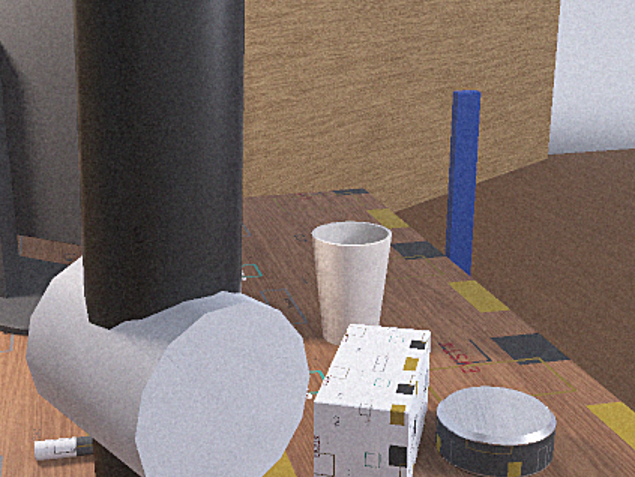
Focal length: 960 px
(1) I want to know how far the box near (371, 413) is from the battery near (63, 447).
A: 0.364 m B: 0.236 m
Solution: B
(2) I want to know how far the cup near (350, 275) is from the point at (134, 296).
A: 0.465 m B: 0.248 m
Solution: A
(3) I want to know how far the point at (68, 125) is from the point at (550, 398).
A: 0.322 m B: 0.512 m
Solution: B
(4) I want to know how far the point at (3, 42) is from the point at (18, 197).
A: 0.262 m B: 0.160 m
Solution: B
